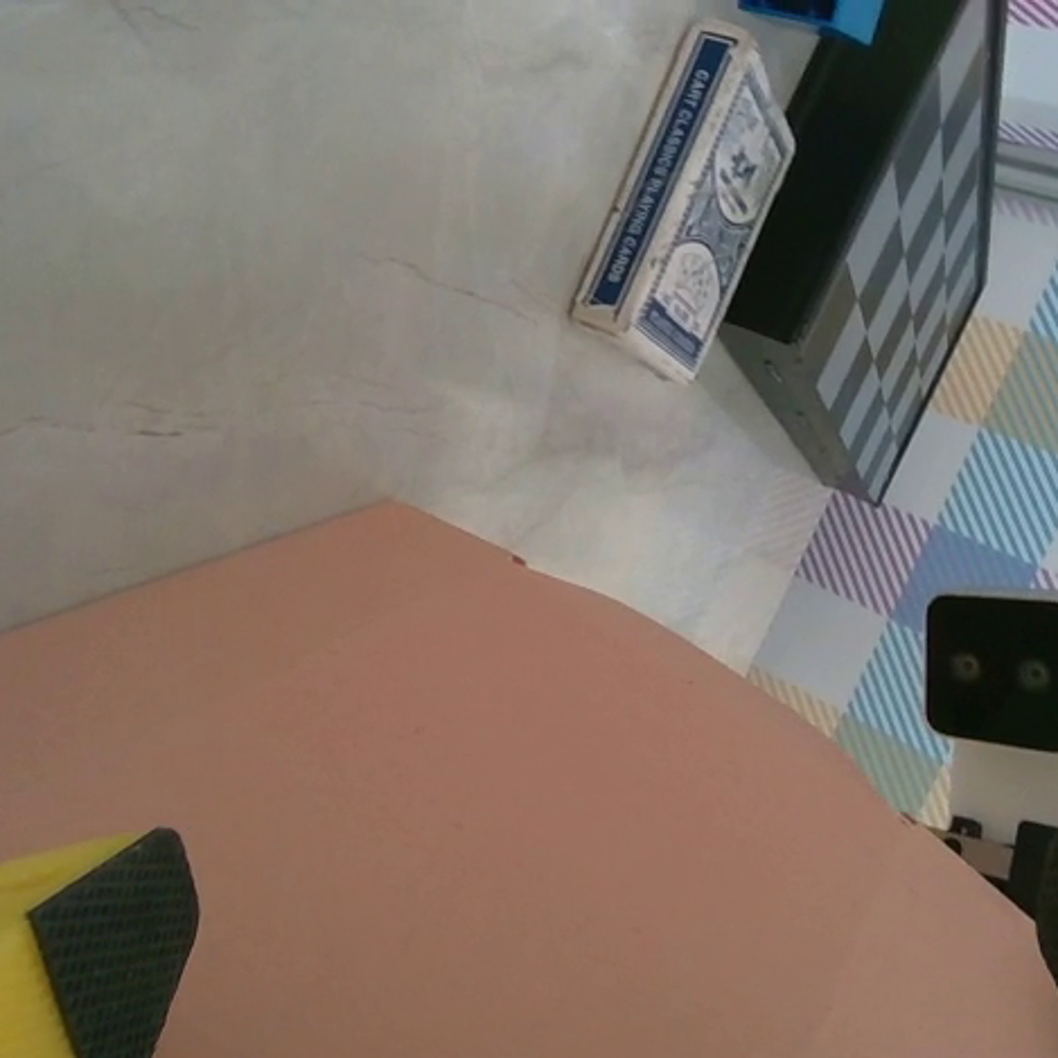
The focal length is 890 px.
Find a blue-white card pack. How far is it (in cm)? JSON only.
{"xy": [718, 147], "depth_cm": 25.3}
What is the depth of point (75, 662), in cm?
14.7
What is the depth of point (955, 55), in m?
0.34
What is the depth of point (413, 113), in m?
0.18
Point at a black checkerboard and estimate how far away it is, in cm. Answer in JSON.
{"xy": [849, 382], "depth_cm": 41.7}
